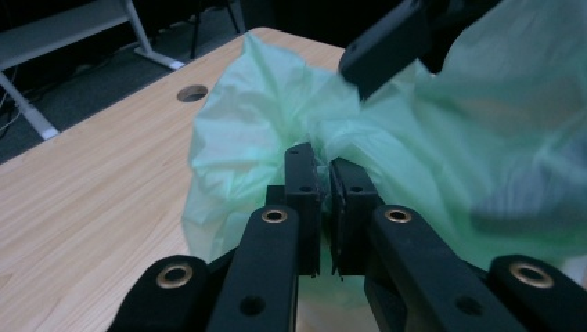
1. nearer the camera? the spot at (140, 158) or the spot at (94, 223)
the spot at (94, 223)
2. Find the depth of the spot at (24, 235).
about 31.1 cm
3. Tell me the distance from the camera to the spot at (190, 132).
about 41.2 cm
4. From this vantage point, how far off is the spot at (92, 202)?
about 33.6 cm
5. Now find how far the spot at (78, 212) is from the spot at (190, 132).
about 16.0 cm
6. camera to the spot at (78, 212) distance pls
about 32.7 cm
7. what is distance of the spot at (281, 46) to the camera
about 56.6 cm
